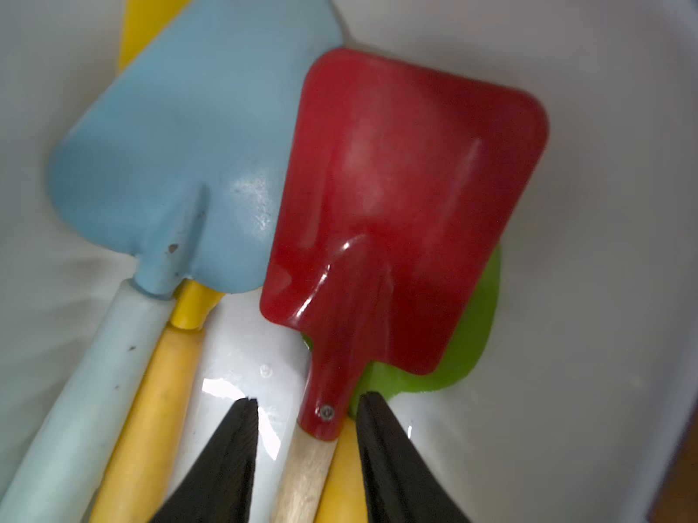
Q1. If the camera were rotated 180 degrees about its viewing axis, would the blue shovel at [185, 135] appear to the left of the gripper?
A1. no

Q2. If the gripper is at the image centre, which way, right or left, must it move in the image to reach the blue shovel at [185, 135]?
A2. left

